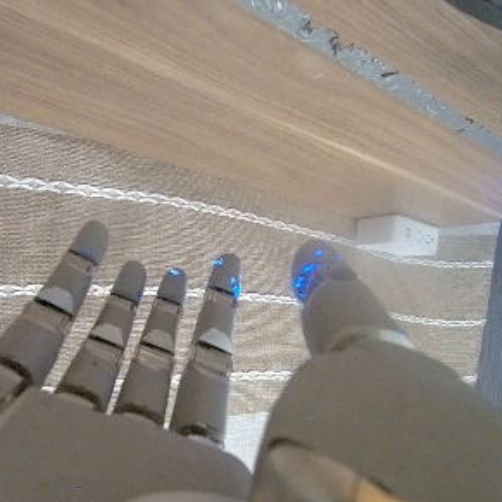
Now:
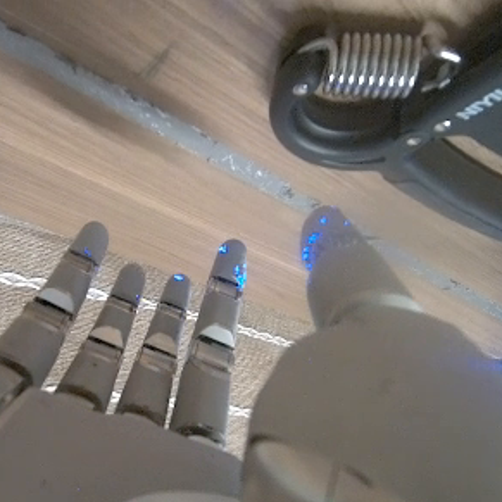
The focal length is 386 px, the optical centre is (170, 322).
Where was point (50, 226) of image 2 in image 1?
[62, 126]
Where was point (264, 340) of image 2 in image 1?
[278, 228]
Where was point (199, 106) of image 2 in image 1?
out of view
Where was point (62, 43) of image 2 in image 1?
out of view
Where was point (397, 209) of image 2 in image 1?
[416, 29]
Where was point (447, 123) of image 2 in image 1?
out of view
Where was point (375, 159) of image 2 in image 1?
out of view
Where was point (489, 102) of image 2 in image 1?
out of view
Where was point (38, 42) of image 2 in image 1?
out of view
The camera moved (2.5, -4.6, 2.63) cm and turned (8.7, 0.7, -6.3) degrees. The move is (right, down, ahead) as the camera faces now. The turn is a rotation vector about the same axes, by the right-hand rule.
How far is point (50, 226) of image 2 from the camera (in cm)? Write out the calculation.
In image 1: (62, 126)
Lens distortion: small, but non-square pixels can throw off triangulation
Estimated depth ≈ 39.2 cm
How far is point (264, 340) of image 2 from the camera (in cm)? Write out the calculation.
In image 1: (278, 228)
Lens distortion: small, but non-square pixels can throw off triangulation
Estimated depth ≈ 55.1 cm
